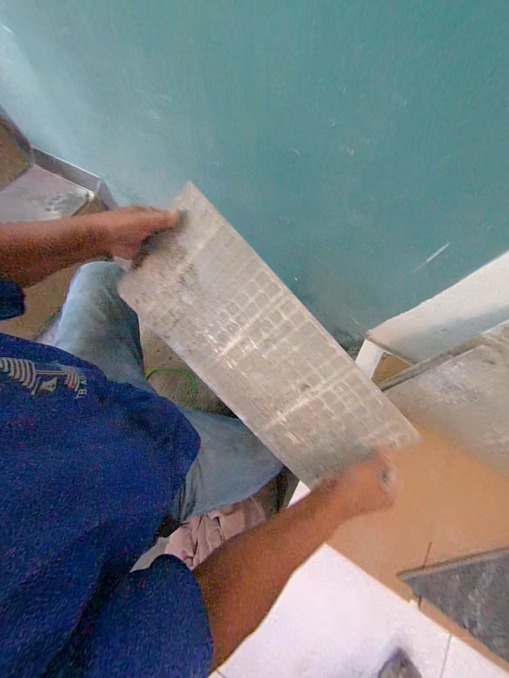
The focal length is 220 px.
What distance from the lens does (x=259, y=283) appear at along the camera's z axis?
34.2 cm

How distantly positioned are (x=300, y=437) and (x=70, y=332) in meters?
0.515

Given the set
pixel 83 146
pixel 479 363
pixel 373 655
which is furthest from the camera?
pixel 83 146

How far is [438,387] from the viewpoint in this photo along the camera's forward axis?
1.534 feet

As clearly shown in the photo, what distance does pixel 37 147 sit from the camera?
66.8cm

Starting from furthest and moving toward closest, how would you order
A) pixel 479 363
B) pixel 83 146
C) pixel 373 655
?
pixel 83 146 → pixel 373 655 → pixel 479 363

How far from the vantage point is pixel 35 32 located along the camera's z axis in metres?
0.402

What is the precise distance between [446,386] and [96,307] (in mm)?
775

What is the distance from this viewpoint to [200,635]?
0.248 meters

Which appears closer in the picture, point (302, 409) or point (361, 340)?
point (302, 409)

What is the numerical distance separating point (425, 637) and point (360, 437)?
51.3 centimetres

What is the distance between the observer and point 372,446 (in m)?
0.351

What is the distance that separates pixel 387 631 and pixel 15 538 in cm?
73.8

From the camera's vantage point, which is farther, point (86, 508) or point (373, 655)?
point (373, 655)

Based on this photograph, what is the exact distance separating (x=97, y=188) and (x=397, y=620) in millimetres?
1402

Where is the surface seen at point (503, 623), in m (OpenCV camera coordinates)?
(0.494, 0.564, 0.432)

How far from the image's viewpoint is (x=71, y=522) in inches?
13.45

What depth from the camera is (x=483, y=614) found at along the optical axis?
0.446 m

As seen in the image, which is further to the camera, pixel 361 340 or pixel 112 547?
pixel 361 340

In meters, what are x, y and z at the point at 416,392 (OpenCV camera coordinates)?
(0.377, 0.126, 0.508)

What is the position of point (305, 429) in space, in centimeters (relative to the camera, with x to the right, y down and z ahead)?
(8.7, 15.6, 37.5)

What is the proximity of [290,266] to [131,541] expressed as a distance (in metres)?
0.594

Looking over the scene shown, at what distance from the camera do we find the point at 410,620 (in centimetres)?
47.5
